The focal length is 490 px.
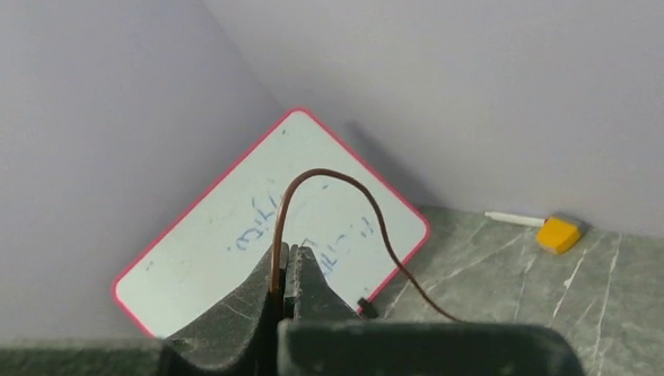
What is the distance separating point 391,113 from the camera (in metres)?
0.76

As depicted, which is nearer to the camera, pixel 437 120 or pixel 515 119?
pixel 515 119

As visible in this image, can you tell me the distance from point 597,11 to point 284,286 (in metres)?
0.47

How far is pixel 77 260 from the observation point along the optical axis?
737mm

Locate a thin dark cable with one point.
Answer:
(320,171)

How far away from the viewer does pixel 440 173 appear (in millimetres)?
797

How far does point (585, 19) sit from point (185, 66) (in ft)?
2.00

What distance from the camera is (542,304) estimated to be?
62.7cm

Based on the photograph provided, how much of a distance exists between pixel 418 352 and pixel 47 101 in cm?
79.9

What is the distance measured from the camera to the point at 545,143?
2.022 ft

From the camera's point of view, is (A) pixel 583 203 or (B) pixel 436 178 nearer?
(A) pixel 583 203

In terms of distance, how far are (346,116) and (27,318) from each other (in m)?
0.59

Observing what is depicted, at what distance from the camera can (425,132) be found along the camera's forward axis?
0.74m

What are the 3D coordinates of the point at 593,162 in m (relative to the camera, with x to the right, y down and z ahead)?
(0.309, -0.031, 0.591)

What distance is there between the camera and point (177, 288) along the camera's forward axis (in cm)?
72.7

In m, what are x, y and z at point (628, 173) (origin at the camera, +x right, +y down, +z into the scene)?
(0.340, -0.017, 0.574)

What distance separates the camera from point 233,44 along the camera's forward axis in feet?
2.90

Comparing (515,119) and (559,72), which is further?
(515,119)
